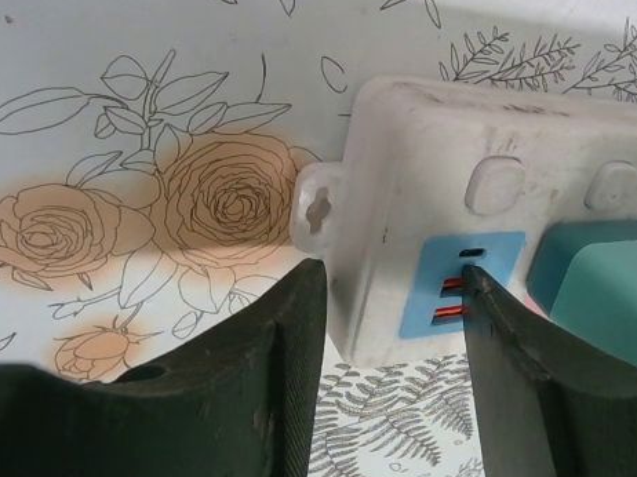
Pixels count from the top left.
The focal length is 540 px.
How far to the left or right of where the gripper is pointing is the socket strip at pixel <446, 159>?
1.2 cm to the right
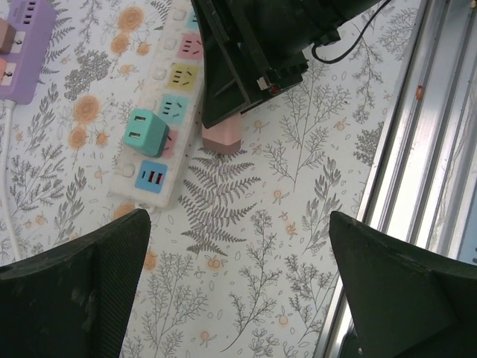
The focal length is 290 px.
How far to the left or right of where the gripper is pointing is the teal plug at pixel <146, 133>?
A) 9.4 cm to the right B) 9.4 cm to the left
B)
